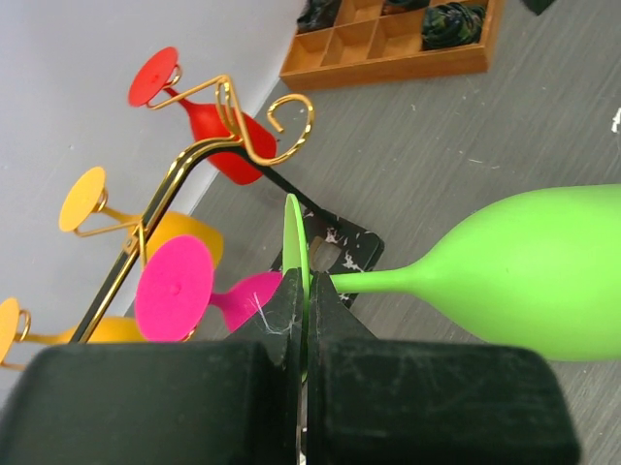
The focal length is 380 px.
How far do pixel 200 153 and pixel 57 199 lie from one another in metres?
0.411

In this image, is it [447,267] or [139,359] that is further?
[447,267]

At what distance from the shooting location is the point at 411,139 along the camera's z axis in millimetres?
547

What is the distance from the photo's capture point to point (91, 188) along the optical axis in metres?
0.382

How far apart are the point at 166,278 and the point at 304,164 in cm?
41.1

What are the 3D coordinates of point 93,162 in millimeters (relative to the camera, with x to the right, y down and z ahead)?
(-351, -117, 611)

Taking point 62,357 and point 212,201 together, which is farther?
point 212,201

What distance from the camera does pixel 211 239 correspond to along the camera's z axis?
478 mm

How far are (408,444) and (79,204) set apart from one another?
1.411ft

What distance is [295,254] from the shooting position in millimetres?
160

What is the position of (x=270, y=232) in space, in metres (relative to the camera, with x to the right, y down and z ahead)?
(-0.066, -0.004, 0.623)

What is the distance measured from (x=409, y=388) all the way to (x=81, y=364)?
2.8cm

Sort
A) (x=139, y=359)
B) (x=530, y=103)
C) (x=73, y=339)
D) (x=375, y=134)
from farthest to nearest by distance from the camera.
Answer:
(x=375, y=134), (x=530, y=103), (x=73, y=339), (x=139, y=359)

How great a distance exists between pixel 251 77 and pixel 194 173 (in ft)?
0.712

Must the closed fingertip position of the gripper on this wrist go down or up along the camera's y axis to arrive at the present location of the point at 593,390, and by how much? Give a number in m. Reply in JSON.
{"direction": "down", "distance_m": 0.130}

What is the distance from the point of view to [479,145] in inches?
19.34

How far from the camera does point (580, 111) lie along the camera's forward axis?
44.2 centimetres

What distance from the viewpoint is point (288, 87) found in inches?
27.57

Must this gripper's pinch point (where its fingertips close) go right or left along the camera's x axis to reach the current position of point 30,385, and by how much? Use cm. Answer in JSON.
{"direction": "left", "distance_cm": 2.1}

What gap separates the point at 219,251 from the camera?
19.25 inches

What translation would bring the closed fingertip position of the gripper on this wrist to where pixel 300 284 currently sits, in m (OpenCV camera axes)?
(-0.001, -0.001, -0.026)

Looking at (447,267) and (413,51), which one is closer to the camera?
(447,267)

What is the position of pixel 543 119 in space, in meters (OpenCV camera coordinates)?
(0.286, -0.141, 0.461)

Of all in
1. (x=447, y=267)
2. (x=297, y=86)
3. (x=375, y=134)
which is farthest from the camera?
(x=297, y=86)

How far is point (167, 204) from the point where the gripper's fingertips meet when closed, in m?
0.215

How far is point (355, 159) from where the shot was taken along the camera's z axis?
586 mm

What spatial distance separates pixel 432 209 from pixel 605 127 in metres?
0.208
